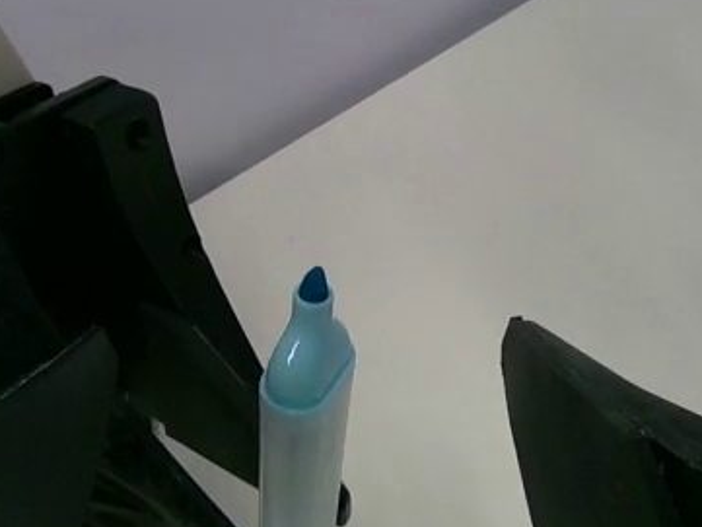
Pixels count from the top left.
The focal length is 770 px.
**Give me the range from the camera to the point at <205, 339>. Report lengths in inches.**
7.7in.

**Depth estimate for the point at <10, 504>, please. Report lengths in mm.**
100mm.

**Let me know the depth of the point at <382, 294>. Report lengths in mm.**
522mm.

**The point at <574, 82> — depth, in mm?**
547mm.

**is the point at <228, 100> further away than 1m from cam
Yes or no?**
No.

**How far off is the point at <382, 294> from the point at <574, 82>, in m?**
0.206m.

